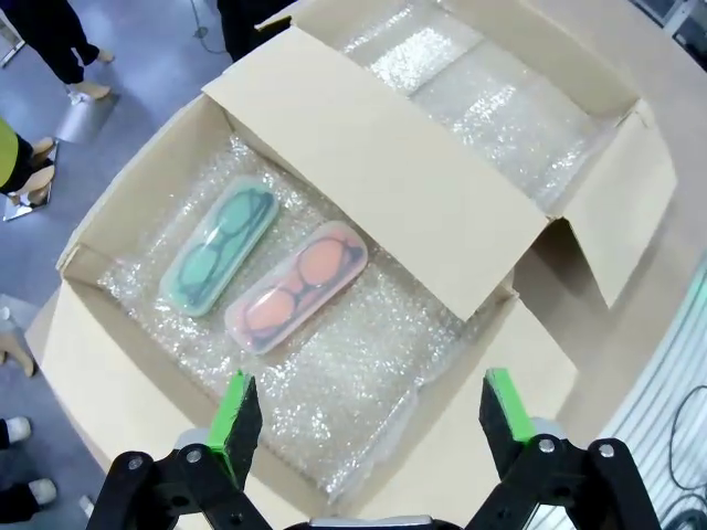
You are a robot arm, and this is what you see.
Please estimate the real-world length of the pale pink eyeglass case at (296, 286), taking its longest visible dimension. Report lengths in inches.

close to 6.8 inches

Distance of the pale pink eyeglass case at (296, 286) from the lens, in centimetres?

I'd estimate 42.8 centimetres.

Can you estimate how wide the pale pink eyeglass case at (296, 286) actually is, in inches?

Probably around 2.6 inches.

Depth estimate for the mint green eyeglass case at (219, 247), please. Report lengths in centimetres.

About 41.5 centimetres.

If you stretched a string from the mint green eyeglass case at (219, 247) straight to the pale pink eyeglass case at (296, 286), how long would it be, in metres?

Roughly 0.094 metres.

